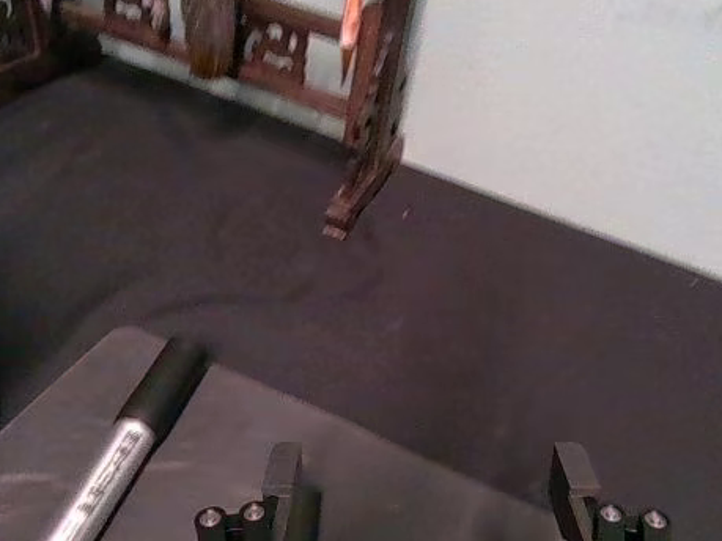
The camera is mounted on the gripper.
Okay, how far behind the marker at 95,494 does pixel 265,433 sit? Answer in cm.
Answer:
4 centimeters
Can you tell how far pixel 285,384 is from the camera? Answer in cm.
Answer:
29 centimeters
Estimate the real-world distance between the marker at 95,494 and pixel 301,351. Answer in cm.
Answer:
11 centimeters
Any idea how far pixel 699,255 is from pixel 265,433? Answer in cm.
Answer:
29 centimeters
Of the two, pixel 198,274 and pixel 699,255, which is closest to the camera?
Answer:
pixel 198,274
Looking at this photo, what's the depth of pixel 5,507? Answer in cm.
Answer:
23 centimeters
